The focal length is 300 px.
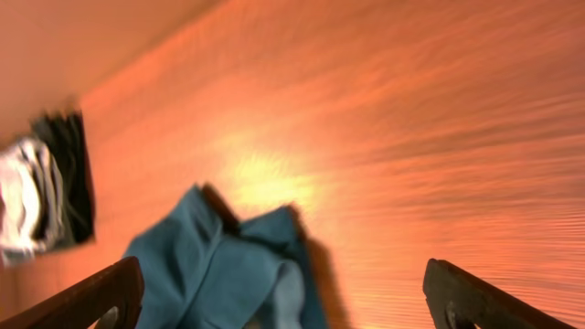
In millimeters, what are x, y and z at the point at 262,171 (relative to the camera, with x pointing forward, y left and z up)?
(325, 29, -8)

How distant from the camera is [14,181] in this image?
57.3cm

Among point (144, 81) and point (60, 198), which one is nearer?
point (144, 81)

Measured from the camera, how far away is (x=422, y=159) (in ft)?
0.784

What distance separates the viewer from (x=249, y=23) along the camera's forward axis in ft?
1.102

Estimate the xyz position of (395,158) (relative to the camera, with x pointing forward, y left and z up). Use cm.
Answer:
(25.0, -8.9, 0.4)

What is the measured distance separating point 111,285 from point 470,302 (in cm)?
9.2

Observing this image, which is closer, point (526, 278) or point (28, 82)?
point (526, 278)

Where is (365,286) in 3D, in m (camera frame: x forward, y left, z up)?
(0.263, -0.067, -0.109)

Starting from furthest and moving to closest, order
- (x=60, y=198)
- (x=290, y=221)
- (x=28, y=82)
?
1. (x=60, y=198)
2. (x=28, y=82)
3. (x=290, y=221)

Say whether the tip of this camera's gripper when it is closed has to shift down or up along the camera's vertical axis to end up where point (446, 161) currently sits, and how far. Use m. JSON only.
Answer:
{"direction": "up", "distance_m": 0.037}

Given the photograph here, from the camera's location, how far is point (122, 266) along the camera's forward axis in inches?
3.28

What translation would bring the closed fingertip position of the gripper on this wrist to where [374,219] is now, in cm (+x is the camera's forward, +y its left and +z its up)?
(16.5, -7.4, -1.4)

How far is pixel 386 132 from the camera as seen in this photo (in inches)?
10.03

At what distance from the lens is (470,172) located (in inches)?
8.71

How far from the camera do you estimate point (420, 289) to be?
0.238 meters

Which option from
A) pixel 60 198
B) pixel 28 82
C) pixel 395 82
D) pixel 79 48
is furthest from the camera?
pixel 60 198

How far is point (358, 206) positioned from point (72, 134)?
540 mm

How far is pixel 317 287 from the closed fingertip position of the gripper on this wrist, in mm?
212

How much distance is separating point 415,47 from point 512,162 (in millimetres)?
114

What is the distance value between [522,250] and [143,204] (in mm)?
451

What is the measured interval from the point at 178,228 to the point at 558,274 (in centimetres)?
35.4

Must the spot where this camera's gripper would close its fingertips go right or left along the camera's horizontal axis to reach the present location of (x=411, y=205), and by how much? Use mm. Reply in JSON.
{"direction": "right", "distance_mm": 100}

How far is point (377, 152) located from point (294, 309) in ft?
0.543

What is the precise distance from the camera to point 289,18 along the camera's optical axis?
1.008 feet

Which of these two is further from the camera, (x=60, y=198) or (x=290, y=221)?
(x=60, y=198)

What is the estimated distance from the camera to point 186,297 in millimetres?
339
